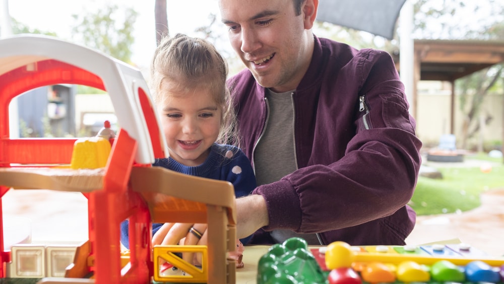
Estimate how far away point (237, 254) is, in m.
0.864
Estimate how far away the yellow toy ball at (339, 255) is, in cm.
60.3
